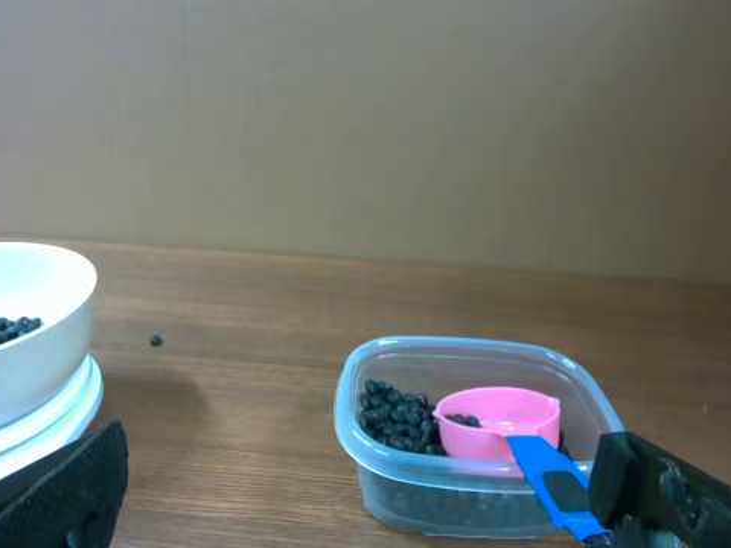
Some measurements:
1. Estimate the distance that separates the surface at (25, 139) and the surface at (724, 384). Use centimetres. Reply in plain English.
Close to 79.3 centimetres.
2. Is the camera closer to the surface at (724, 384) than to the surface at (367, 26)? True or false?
True.
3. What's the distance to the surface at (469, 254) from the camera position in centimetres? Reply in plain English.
The depth is 63.7 centimetres.
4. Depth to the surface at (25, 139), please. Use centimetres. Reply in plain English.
Roughly 58.8 centimetres from the viewpoint.
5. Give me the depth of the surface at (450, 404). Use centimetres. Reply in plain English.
The camera is 32.7 centimetres from the surface at (450, 404).
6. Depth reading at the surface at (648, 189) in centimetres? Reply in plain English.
Maybe 59.4 centimetres.
